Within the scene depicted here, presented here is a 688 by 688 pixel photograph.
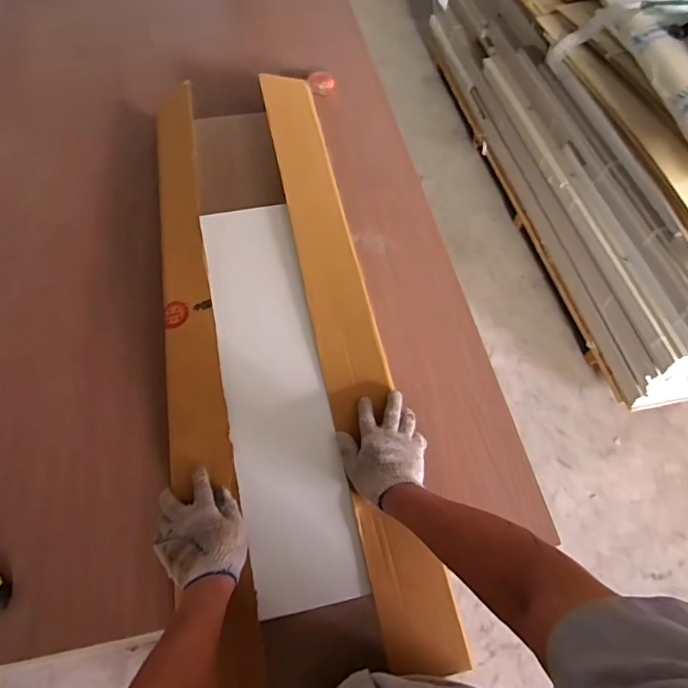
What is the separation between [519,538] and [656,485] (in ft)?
5.106

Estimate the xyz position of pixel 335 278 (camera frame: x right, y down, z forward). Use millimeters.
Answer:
(-17, -128, 907)

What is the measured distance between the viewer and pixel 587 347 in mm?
1957

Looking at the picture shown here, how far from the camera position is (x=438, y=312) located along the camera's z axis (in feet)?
3.134

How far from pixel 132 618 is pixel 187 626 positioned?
0.258 m

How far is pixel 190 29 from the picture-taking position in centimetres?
212.3

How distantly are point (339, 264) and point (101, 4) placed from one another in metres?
1.883

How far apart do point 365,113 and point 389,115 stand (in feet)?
0.229

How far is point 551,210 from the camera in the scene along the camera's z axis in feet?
6.596

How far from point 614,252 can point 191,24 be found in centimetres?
206.2

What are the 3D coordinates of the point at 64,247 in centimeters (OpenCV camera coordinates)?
(-61.5, -21.2, 102.4)

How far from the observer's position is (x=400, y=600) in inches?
25.14

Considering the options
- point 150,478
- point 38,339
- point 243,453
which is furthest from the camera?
point 38,339

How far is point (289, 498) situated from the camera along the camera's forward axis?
0.708 m

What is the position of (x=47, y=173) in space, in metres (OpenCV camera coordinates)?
(-0.754, -0.435, 1.189)

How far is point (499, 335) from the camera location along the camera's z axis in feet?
6.789

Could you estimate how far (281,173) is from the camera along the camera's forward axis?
1.044 meters

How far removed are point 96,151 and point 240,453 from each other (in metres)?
0.988

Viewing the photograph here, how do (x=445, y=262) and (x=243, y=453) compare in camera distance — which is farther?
(x=445, y=262)

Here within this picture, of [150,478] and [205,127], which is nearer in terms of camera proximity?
[150,478]

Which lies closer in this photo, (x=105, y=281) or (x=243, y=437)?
(x=243, y=437)

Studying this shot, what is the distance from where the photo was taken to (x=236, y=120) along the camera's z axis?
118.2 cm

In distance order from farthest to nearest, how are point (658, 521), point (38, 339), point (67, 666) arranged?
point (658, 521) → point (67, 666) → point (38, 339)
